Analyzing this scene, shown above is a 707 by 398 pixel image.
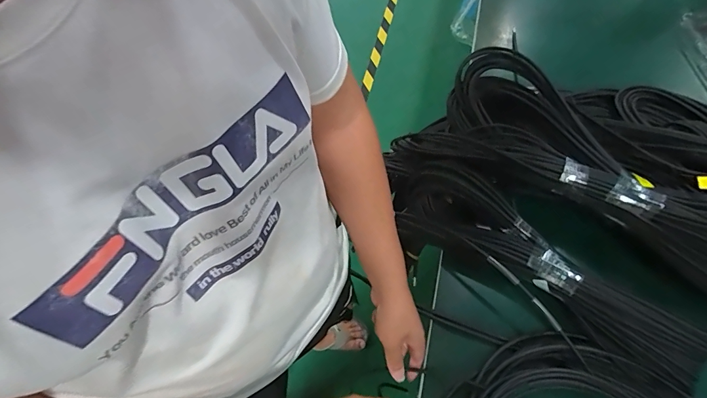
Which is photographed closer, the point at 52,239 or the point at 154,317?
the point at 52,239

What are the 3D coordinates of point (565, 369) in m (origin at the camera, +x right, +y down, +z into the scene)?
(0.285, 0.228, 0.502)

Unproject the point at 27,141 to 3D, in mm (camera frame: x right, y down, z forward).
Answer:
(-139, -25, 172)

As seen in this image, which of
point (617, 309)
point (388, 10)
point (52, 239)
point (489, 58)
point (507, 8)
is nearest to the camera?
point (52, 239)

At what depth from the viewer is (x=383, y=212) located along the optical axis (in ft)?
1.545

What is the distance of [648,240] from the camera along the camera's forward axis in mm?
512

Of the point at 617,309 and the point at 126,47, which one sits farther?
the point at 617,309

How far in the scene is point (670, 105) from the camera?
615 millimetres

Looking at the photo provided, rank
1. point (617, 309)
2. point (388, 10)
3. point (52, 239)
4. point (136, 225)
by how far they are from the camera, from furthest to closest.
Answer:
point (388, 10) → point (617, 309) → point (136, 225) → point (52, 239)

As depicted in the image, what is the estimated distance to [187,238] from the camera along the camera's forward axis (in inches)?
10.49

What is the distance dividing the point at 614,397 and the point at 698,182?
0.314m

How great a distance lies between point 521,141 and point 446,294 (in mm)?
258

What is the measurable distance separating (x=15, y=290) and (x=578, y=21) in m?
1.520

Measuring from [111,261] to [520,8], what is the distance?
65.32 inches

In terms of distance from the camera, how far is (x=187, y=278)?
27.5 centimetres

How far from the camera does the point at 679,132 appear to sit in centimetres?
53.9

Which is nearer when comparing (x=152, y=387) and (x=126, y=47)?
(x=126, y=47)

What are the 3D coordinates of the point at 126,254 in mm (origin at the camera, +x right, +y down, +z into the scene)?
(-124, 30, 220)

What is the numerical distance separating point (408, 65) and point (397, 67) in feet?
0.244

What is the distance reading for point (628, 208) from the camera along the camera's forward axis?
0.517 meters

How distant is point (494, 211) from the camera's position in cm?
54.8

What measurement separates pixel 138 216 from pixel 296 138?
0.113 metres

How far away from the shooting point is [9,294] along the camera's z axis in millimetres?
182
